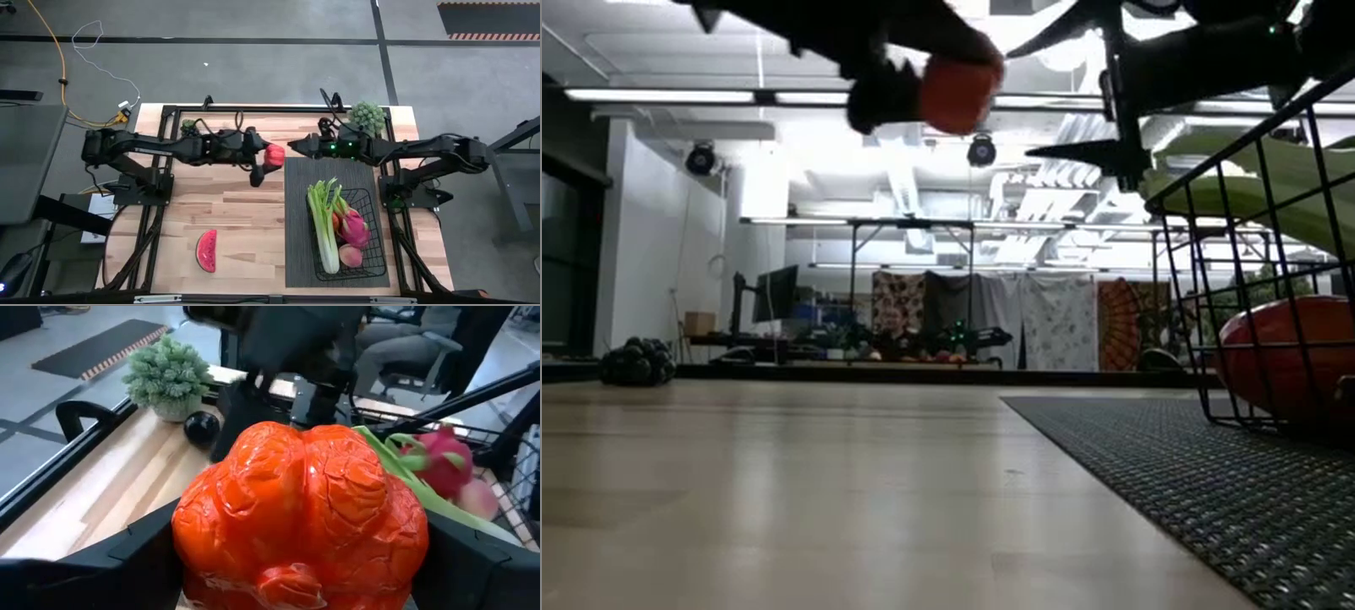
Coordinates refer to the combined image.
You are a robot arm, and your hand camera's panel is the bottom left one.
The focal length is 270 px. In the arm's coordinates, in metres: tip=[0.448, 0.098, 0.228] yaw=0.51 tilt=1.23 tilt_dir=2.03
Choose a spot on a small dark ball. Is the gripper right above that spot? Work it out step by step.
Small dark ball: pixel (202, 428)
Going straight down, the gripper lands at: (296, 507)
Error right in the image ≈ -0.104 m
Error up in the image ≈ 0.308 m
Image right, in the arm's axes = (cos(yaw), sin(yaw)) = (cos(0.51), sin(0.51)) = (0.873, 0.488)
Image up, in the arm's axes = (-sin(yaw), cos(yaw)) = (-0.488, 0.873)
Move = error right × image right + error up × image up = -0.104 × (0.873, 0.488) + 0.308 × (-0.488, 0.873) = (-0.241, 0.218) m
New position = tip + move = (0.448, 0.098) + (-0.241, 0.218) = (0.207, 0.316) m
Distance to move = √((-0.241)² + 0.218²) = 0.325 m
Lined up (within 0.02 m)? 0.325 ≥ 0.02, so no
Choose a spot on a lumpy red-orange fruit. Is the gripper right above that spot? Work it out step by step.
Lumpy red-orange fruit: pixel (305, 509)
Going straight down, the gripper lands at: (296, 507)
Error right in the image ≈ -0.006 m (as if seen from straight overhead; perspective puts the point's pixel right of the landing spot)
Error up in the image ≈ -0.027 m
Image right, in the arm's axes = (cos(yaw), sin(yaw)) = (cos(0.51), sin(0.51)) = (0.873, 0.488)
Image up, in the arm's axes = (-sin(yaw), cos(yaw)) = (-0.488, 0.873)
Move = error right × image right + error up × image up = -0.006 × (0.873, 0.488) + (-0.027) × (-0.488, 0.873) = (0.008, -0.026) m
New position = tip + move = (0.448, 0.098) + (0.008, -0.026) = (0.456, 0.072) m
Distance to move = √(0.008² + (-0.026)²) = 0.027 m
Lined up (within 0.02 m)? 0.027 ≥ 0.02, so no
